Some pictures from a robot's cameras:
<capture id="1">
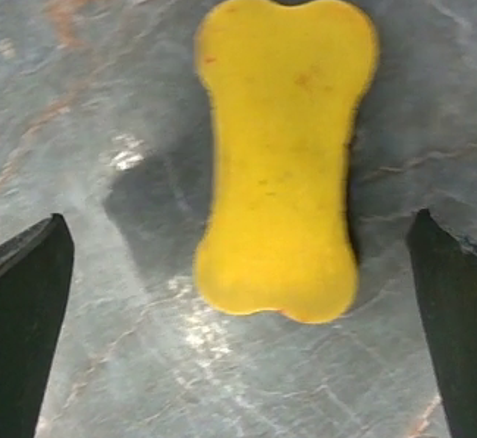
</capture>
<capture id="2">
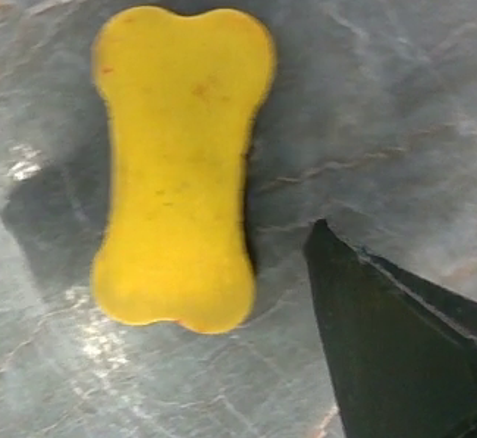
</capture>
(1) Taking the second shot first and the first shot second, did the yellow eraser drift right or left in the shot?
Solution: right
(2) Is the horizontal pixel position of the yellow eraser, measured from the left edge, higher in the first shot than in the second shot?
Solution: yes
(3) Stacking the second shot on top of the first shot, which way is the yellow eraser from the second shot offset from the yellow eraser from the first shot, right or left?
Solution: left
